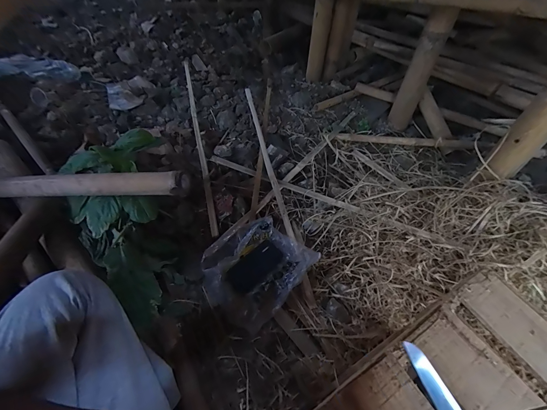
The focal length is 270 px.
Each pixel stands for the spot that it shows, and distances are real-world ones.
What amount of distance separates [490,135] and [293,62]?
1024 mm

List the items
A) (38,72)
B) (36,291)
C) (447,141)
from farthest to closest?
1. (38,72)
2. (447,141)
3. (36,291)

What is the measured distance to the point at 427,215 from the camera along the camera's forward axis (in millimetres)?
883

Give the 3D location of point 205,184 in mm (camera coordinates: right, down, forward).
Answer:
(-239, -73, 971)

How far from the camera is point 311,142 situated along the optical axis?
1.20 m

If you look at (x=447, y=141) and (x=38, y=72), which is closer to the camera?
(x=447, y=141)

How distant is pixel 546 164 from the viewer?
1.14 meters

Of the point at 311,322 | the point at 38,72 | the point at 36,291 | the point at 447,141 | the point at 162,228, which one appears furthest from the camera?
the point at 38,72

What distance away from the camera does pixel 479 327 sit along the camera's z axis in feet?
2.15

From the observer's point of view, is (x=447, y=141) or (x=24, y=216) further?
(x=447, y=141)

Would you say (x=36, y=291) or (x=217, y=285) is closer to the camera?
(x=36, y=291)

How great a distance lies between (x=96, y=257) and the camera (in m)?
0.63

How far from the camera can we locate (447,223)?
2.796 feet

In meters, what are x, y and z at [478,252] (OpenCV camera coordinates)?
(0.563, 0.129, 0.755)

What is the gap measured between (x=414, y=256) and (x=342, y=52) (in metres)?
1.11

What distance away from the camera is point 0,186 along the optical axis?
0.69 meters

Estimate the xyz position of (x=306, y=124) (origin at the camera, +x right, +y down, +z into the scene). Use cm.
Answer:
(15.2, -37.2, 126.3)

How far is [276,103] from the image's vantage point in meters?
1.32

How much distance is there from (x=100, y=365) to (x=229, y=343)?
311mm

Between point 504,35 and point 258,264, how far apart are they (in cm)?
162.3

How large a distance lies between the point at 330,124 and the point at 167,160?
0.72 metres

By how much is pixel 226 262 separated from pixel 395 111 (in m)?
1.03

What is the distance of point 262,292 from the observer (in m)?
0.73
